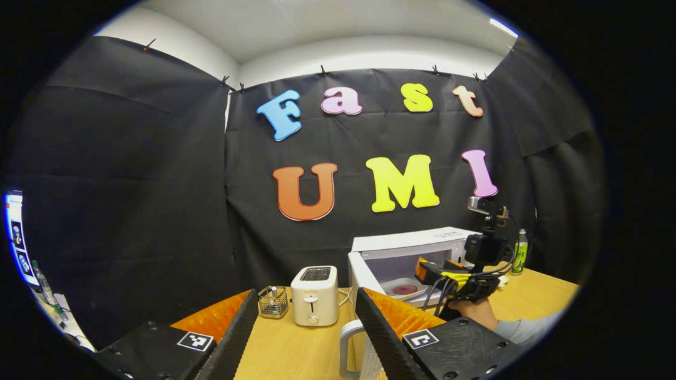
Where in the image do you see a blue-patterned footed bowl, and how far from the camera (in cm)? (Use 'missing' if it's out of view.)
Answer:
missing
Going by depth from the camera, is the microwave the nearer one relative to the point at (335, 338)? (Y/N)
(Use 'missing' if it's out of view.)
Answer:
N
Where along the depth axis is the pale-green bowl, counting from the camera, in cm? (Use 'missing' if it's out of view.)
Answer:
missing
